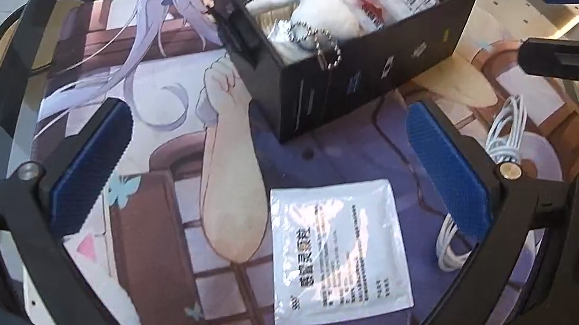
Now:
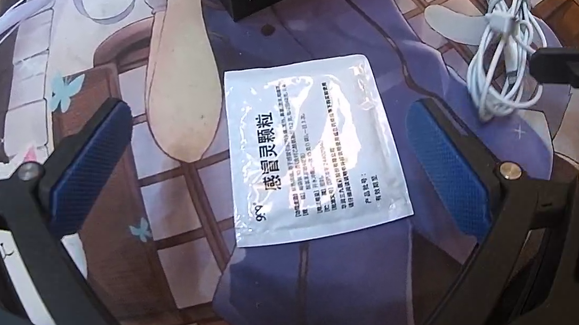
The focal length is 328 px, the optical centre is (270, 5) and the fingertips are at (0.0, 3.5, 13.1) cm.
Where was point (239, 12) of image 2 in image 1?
[284, 137]
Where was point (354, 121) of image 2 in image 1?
[374, 237]
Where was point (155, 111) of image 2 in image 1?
[209, 218]
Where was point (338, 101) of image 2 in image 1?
[364, 221]
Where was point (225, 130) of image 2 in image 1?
[270, 239]
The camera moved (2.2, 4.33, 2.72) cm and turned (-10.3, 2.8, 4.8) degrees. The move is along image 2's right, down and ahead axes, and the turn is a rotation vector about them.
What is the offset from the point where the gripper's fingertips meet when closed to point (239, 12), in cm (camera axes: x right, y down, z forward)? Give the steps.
Match in image 1: (284, 137)
Lens distortion: too large to triangulate
Depth by eye ≈ 18.1 cm
Right of the camera = (x − centre x) × depth ÷ focal length = (239 − 270) × 18.1 ÷ 328 = -1.7 cm
Down from the camera = (y − centre y) × depth ÷ focal length = (12 − 5) × 18.1 ÷ 328 = 0.4 cm
From the fingertips = (right, down, depth) − fingertips = (-1.7, 0.4, 18.1) − (0.0, 3.5, 13.1) = (-1.7, -3.1, 5.0) cm
Would the fingertips close on that exact spot? no
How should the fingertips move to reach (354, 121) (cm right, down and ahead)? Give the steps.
Match in image 1: (374, 237)
Lens distortion: too large to triangulate
Depth by eye ≈ 13.6 cm
Right of the camera ≈ 3.7 cm
Down from the camera ≈ 5.2 cm
From the fingertips = (right, down, depth) − fingertips = (3.7, 5.2, 13.6) − (0.0, 3.5, 13.1) = (3.7, 1.7, 0.5) cm
Would the fingertips close on that exact spot? maybe
